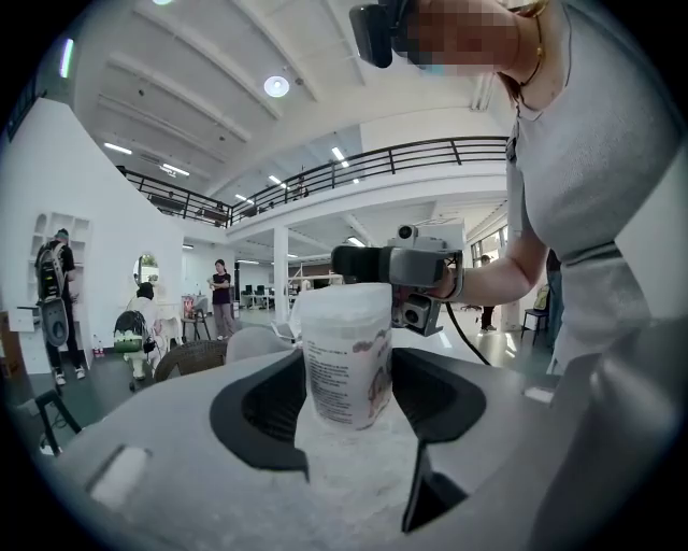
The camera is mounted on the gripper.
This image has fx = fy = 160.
which one closer to camera, the point at [371, 123] or the point at [203, 259]? Return JSON. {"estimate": "point at [371, 123]"}
How far away does the point at [392, 194] sit from the point where this was shot, in metres? No need to be exact. Return JSON. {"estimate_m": 2.6}
So which is further, the point at [347, 201] or the point at [285, 169]? Return JSON. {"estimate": "point at [285, 169]"}
How distant is the point at [203, 259] from the point at [305, 203], in metres? No need to be exact. Return JSON. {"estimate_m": 4.0}
I'd like to know the distance between the point at [403, 139] and the point at [347, 201]. In metres, please. No need to be exact. Return JSON. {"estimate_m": 1.9}
